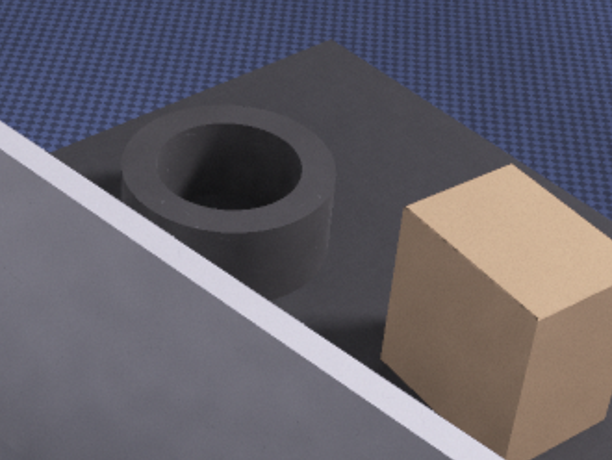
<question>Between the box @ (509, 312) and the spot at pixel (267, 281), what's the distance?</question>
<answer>Roughly 15.7 cm</answer>
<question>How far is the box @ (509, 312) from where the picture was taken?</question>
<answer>Roughly 62.3 cm</answer>
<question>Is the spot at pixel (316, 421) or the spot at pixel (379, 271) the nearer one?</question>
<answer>The spot at pixel (316, 421)</answer>
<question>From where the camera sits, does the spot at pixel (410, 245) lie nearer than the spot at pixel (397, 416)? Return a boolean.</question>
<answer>False</answer>
